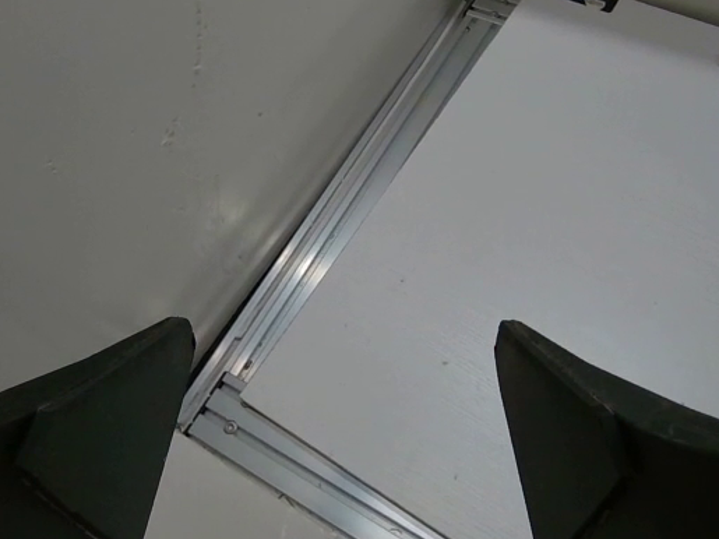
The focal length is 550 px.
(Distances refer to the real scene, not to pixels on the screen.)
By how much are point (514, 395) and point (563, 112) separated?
1.981 feet

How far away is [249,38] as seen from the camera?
415 mm

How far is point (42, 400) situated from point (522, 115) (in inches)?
25.78

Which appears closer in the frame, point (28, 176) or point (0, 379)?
point (28, 176)

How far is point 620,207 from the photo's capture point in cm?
59.1

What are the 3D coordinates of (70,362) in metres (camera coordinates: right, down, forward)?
(-0.218, 0.070, 0.411)

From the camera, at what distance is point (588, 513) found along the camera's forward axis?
0.286 ft

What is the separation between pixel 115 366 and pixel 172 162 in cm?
32.8

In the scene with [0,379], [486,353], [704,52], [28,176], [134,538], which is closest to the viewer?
[134,538]

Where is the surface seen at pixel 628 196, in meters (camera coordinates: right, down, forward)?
(0.296, -0.080, 0.596)

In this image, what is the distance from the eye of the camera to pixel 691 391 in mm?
501

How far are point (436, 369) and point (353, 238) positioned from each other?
0.564ft

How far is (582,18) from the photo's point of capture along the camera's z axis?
0.716 m

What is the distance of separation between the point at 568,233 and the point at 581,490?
0.533 meters

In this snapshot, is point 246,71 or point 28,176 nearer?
point 28,176

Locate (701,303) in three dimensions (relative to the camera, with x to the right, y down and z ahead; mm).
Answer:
(338, 34, 536)

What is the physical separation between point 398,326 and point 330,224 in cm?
15.5

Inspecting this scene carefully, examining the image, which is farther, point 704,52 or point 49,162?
point 704,52

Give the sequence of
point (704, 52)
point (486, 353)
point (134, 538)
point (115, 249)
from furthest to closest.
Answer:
1. point (704, 52)
2. point (486, 353)
3. point (115, 249)
4. point (134, 538)

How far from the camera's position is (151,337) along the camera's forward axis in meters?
0.126

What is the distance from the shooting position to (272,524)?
47.8cm

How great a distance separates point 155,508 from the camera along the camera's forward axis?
0.491 metres

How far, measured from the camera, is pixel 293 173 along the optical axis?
1.978ft
